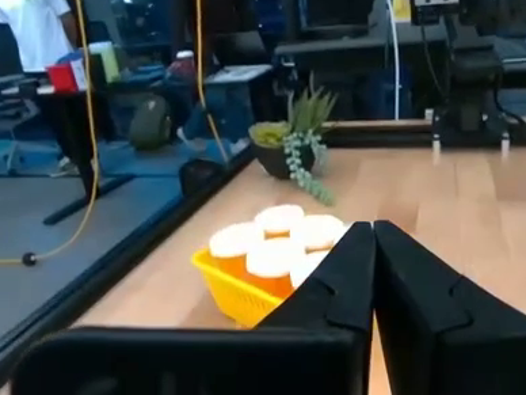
Input: 0.03 metres wide hole, the round white cap near (273, 257) pass or not
a: Yes b: No
Output: b
Input: Looking at this photo, what's the depth of the yellow basket?
a: 0.334 metres b: 0.503 metres c: 0.148 metres d: 0.223 metres
Output: a
